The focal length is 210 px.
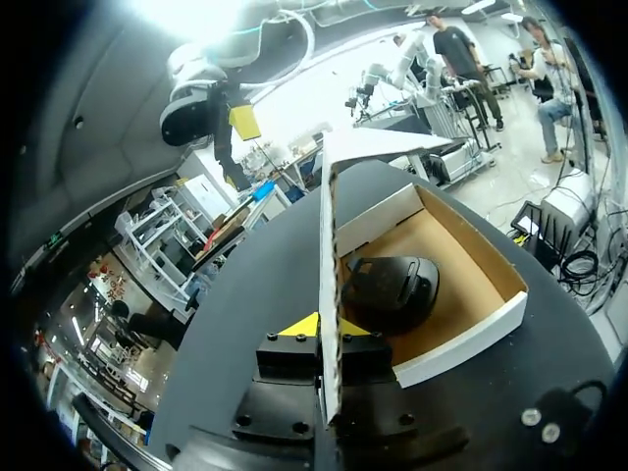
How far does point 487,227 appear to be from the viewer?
17.1cm

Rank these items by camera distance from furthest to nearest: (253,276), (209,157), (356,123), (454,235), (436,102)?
(209,157), (356,123), (436,102), (253,276), (454,235)

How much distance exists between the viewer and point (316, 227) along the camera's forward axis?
461 mm

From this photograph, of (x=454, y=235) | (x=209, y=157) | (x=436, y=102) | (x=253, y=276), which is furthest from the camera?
(x=209, y=157)

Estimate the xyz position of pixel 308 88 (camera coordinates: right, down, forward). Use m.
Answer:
(-0.299, -3.231, 3.467)

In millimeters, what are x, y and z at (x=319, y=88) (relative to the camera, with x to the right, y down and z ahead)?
(-72, -3217, 3459)

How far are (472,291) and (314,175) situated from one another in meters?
1.12

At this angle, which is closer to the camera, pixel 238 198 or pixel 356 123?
pixel 356 123

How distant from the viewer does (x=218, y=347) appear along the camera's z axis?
31.3cm

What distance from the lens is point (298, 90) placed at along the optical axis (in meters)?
3.50

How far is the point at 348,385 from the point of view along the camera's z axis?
0.198ft

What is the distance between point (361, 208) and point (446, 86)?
1959 millimetres

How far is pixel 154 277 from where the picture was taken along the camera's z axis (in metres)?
2.33

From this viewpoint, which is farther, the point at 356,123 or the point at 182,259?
the point at 356,123

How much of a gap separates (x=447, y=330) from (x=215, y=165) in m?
5.05

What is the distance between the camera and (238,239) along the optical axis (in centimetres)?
141.6

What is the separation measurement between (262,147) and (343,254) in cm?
462.9

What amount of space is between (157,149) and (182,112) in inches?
165.08

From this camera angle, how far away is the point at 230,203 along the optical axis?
409.0 centimetres

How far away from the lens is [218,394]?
0.21 m

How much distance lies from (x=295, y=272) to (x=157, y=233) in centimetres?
308.3

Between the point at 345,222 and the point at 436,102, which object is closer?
the point at 345,222

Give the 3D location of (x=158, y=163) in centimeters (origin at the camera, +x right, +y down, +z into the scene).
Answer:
(-323.6, -156.1, 289.2)
